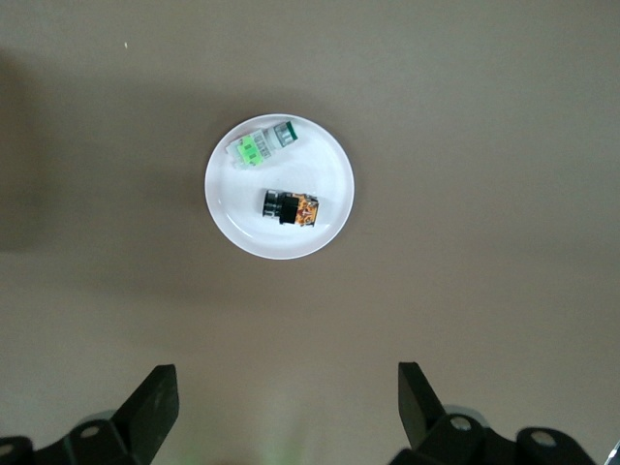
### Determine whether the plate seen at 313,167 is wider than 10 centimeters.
Yes.

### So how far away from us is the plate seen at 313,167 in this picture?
About 47.0 centimeters.

